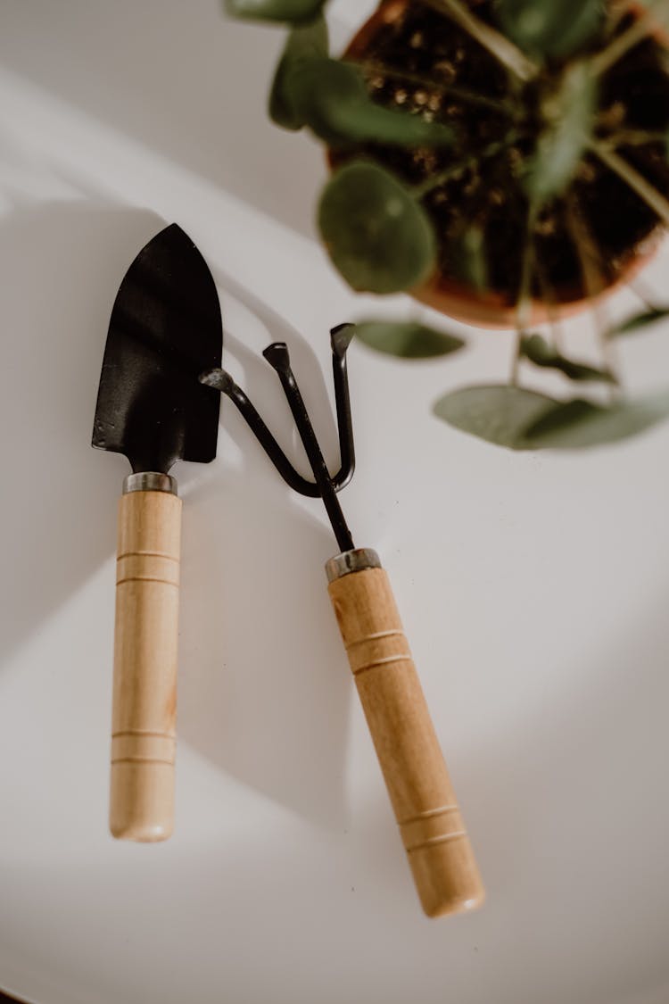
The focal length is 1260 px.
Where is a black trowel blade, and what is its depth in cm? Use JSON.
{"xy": [161, 360], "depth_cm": 42.8}
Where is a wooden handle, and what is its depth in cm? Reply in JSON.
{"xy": [145, 666], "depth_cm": 39.8}
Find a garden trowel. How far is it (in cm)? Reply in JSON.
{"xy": [152, 505], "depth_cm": 40.8}
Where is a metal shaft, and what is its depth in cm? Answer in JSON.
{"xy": [309, 442], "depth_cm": 43.0}
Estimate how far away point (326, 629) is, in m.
0.436
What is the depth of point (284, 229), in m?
0.448
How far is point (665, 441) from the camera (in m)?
0.446
